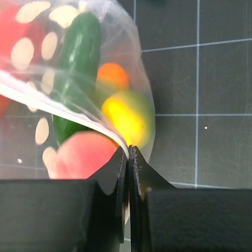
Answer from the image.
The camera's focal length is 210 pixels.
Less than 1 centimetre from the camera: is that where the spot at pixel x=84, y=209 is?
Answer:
no
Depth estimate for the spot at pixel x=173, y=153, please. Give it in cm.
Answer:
Looks like 32.6 centimetres.
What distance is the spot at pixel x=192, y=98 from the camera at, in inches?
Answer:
It's 12.4 inches away.
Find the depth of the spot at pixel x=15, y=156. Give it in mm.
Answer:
The depth is 451 millimetres.
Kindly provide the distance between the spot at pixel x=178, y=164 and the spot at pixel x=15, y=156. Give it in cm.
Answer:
They're about 34.7 centimetres apart.
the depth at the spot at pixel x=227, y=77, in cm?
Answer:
It's roughly 29.7 centimetres from the lens.
